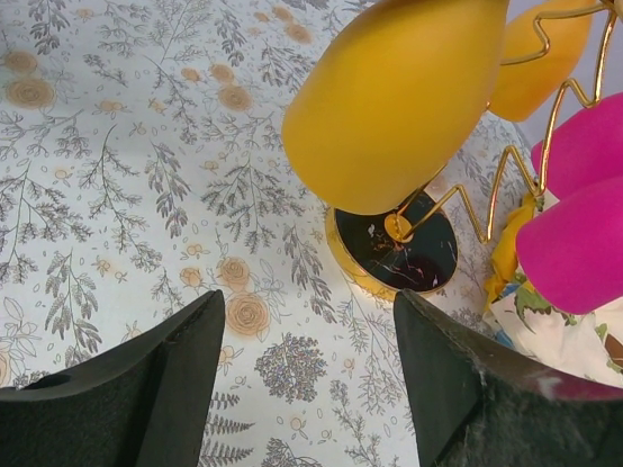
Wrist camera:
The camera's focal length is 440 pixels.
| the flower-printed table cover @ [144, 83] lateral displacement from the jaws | 17.8 centimeters left |
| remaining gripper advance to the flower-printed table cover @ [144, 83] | 34.6 centimeters |
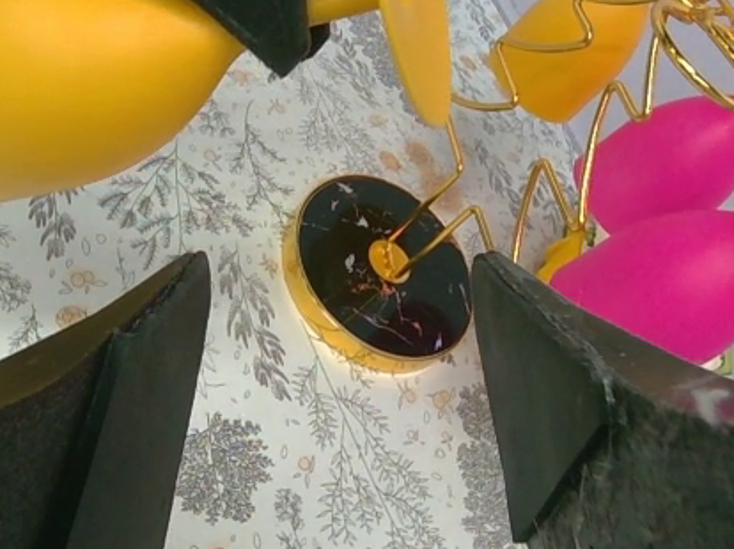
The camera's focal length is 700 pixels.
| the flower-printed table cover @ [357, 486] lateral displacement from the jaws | 0.8 centimeters right |
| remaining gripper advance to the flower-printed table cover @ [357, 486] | 4.5 centimeters |
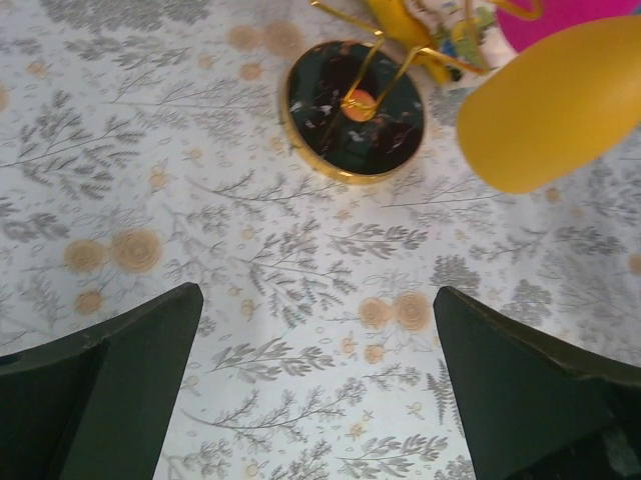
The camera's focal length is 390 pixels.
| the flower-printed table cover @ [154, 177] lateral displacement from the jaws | 14.6 centimeters left |
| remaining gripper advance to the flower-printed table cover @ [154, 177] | 18.8 centimeters |
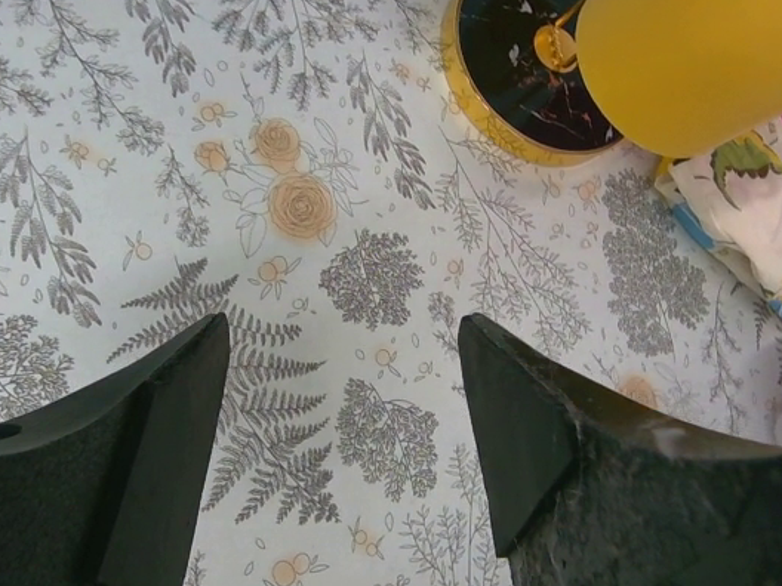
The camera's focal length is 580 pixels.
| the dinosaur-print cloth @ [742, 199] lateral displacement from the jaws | 24.9 centimeters right |
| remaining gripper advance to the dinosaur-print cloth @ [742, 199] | 17.7 centimeters |
